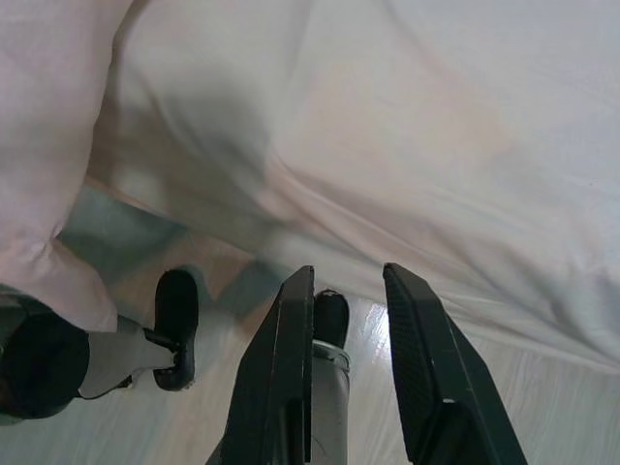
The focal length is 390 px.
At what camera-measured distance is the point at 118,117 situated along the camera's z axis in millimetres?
199

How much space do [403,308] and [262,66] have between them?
140 mm

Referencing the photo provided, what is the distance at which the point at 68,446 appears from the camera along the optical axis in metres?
0.671

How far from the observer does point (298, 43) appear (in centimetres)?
18.3

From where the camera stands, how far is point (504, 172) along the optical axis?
0.173 m

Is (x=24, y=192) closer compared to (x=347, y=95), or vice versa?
(x=24, y=192)

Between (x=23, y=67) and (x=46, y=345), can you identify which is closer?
(x=23, y=67)

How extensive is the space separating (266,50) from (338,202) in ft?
0.259

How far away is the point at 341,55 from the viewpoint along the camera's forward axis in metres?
0.181

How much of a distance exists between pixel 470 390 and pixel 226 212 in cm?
20.6

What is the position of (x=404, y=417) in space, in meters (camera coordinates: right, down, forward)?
(0.019, 0.040, 0.080)

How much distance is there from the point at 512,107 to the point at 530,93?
1.1 cm

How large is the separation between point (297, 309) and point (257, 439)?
0.029 m

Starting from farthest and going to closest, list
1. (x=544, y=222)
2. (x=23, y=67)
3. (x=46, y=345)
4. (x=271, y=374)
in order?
(x=46, y=345), (x=544, y=222), (x=23, y=67), (x=271, y=374)

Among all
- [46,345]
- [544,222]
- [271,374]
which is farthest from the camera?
[46,345]

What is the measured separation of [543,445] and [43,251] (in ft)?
2.499

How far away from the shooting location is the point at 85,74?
0.448 ft

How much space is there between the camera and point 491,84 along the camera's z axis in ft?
0.584

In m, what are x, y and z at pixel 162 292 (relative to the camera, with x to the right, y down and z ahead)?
(-0.259, 0.115, 0.674)

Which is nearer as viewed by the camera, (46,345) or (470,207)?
(470,207)

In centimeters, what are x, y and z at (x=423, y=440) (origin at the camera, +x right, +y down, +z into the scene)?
(2.0, 3.9, 7.0)

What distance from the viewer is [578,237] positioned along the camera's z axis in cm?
16.9

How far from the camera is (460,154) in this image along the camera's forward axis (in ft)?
0.573
